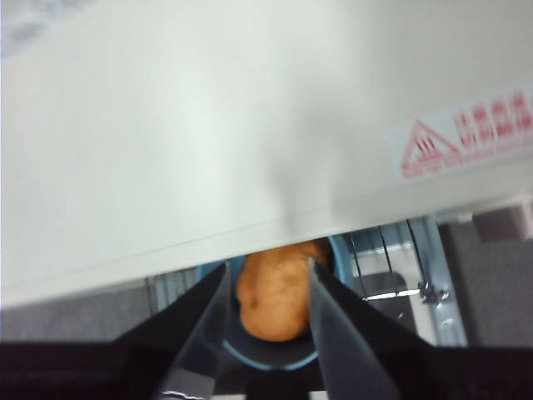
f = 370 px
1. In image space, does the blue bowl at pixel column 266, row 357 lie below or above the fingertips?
below
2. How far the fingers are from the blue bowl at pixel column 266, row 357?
5.6 in
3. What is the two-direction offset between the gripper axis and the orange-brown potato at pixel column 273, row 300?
right by 0.0 in and down by 3.1 in
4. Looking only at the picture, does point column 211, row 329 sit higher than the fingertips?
no
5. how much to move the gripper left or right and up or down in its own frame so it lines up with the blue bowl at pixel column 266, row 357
left by 0.2 in and down by 4.6 in
